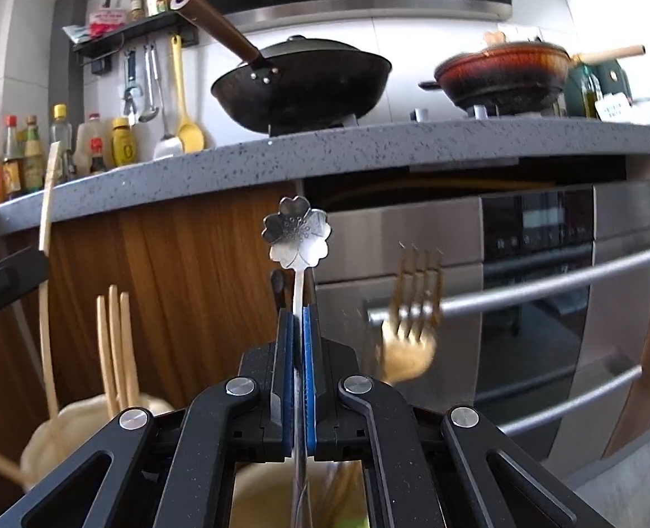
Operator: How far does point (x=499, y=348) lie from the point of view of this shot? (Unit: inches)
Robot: Approx. 16.1 inches
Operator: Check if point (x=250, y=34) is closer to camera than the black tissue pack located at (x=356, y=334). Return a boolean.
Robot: I can't see the black tissue pack here.
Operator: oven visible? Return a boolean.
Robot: True
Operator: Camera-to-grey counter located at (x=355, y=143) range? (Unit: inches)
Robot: Approx. 12.4 inches
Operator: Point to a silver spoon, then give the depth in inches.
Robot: (x=297, y=231), 5.5 inches
